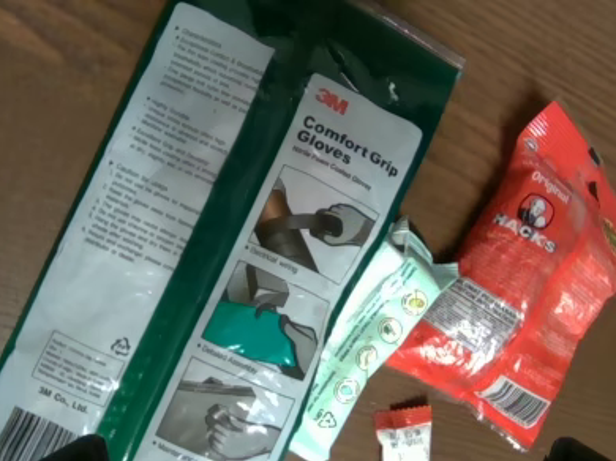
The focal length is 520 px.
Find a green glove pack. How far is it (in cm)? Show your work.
Location: (275, 120)
Endpoints: (65, 226), (322, 345)
Size in pixels = √((322 − 65)² + (345 − 226)²) = 283 px
Actual size ≈ 12.6 cm
Distance from the camera = focal length × actual size / size in pixels = 520 × 12.6 / 283 = 23.2 cm
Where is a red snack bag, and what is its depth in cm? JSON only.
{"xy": [552, 251], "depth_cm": 26.1}
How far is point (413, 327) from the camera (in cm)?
26.9
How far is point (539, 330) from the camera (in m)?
0.27
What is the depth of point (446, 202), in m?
0.29
